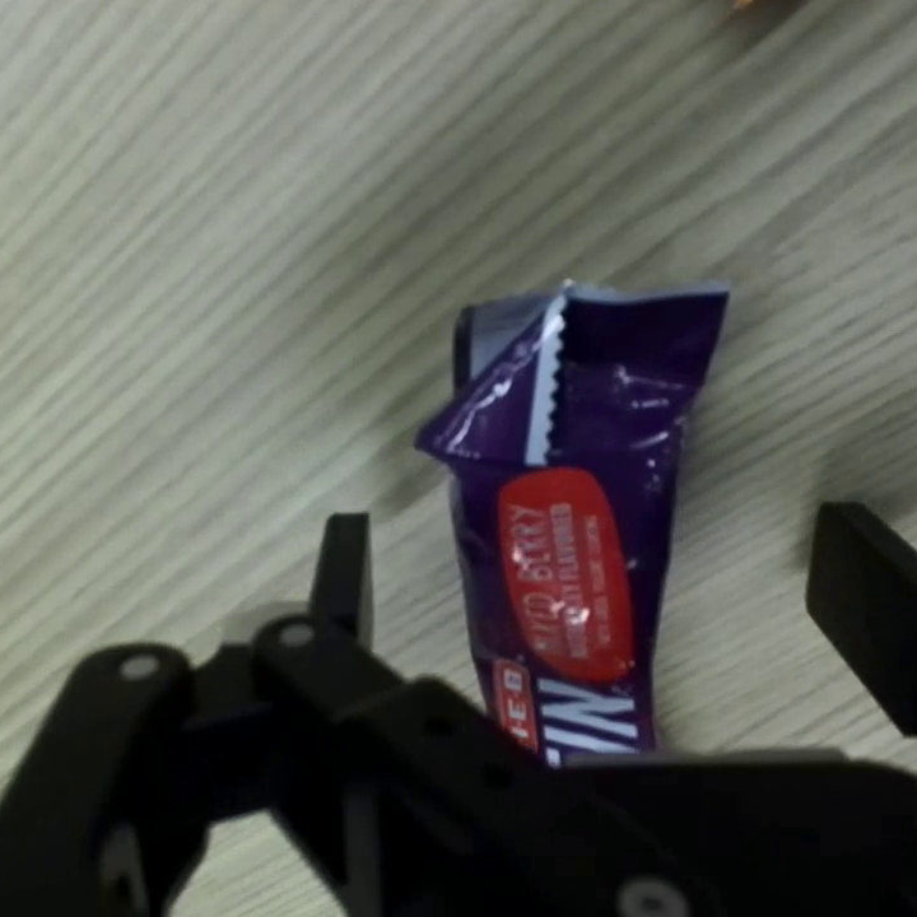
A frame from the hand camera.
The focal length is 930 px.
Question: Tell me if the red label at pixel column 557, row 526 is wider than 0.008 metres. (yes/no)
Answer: Yes

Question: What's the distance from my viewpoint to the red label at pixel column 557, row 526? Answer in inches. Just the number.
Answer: 5.9

